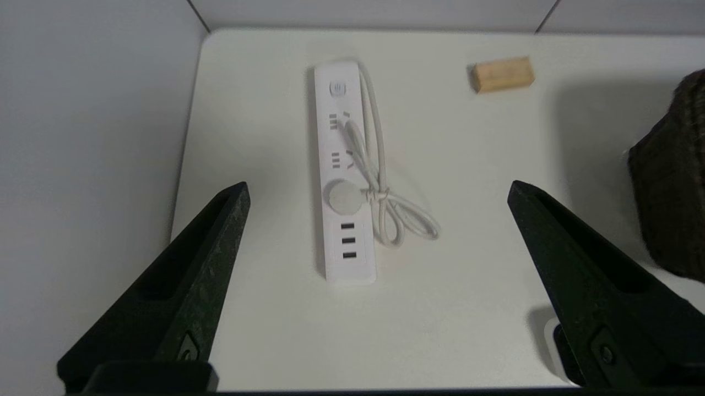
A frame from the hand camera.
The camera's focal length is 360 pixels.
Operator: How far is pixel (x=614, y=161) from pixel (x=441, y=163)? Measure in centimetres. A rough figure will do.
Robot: It's about 18 centimetres.
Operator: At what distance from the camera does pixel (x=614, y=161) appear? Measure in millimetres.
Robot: Maybe 369 millimetres.
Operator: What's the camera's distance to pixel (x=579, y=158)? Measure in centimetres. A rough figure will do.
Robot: About 37 centimetres.
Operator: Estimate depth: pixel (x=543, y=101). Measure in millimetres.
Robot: About 384 millimetres from the camera.
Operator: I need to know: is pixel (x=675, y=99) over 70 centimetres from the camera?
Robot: no
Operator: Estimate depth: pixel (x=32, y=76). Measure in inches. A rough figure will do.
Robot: The camera is 9 inches from pixel (x=32, y=76).
